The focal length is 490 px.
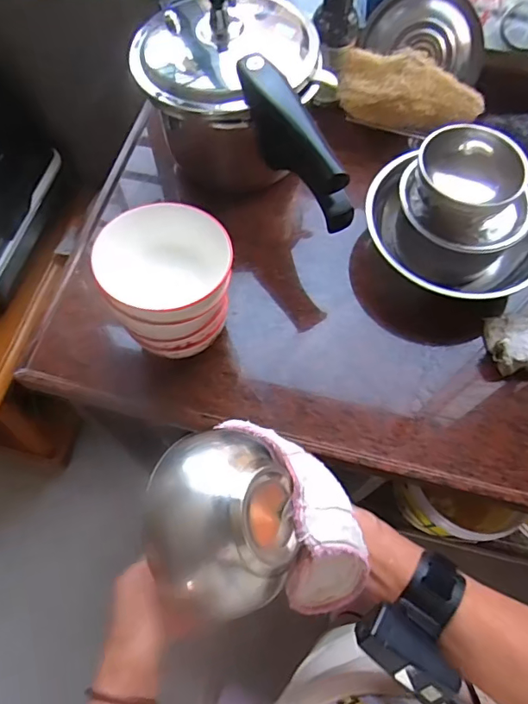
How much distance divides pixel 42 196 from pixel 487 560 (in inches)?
53.23

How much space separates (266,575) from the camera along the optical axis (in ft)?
1.16

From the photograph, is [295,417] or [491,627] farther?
[295,417]

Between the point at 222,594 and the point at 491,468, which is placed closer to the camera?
the point at 222,594

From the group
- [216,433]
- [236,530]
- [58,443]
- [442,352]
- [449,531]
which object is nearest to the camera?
[236,530]

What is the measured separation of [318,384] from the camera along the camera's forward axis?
0.58 metres

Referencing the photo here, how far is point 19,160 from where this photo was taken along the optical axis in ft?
3.33

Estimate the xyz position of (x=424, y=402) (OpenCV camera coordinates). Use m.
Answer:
(0.184, 0.058, 0.563)

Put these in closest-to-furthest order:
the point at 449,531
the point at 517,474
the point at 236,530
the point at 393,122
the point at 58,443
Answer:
the point at 236,530, the point at 517,474, the point at 393,122, the point at 449,531, the point at 58,443

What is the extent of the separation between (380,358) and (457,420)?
11.2cm

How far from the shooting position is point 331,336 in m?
0.61

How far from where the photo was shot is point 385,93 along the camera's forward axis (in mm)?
655

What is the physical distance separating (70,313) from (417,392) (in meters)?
0.43

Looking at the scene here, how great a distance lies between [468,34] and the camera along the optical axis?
65.8 centimetres

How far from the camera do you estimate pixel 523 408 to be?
1.834 feet

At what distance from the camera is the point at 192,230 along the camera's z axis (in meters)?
0.49

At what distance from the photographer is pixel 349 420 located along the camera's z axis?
56.1 centimetres

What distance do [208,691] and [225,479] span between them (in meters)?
1.01

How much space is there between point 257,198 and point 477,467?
43.2 cm

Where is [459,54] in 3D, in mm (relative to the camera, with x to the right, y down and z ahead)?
(271, -412, 680)

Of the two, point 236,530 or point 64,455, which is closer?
point 236,530

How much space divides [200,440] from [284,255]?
1.089ft

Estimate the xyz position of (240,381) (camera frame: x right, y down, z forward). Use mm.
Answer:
(-27, 34, 564)
